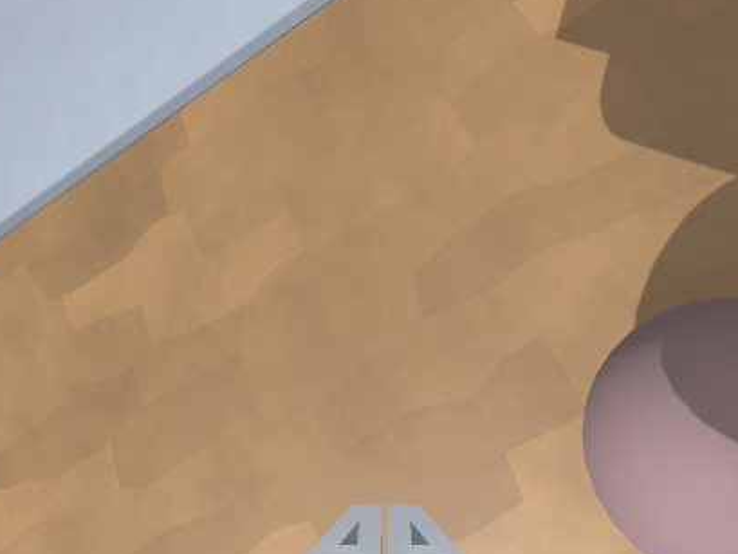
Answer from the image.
Q: What's the z-distance of the spot at pixel x=336, y=233 from the camera?
A: 254 millimetres.
Q: In this picture, how far from the camera is the spot at pixel x=630, y=9?
A: 220 millimetres.
Q: depth of the spot at pixel x=80, y=152
A: 1324 millimetres.
Q: farther from camera: the spot at pixel x=704, y=305 or the spot at pixel x=201, y=287?
A: The spot at pixel x=201, y=287.
Q: What's the range from the camera to the spot at pixel x=385, y=475?
A: 239 millimetres.
Q: What's the camera's distance to the spot at pixel x=677, y=444?
A: 145 millimetres.
Q: Work out how far the spot at pixel x=630, y=9 is from the spot at pixel x=80, y=152.
A: 1251 millimetres.
Q: How far from the spot at pixel x=336, y=233 is the spot at pixel x=677, y=444?
A: 139 millimetres.
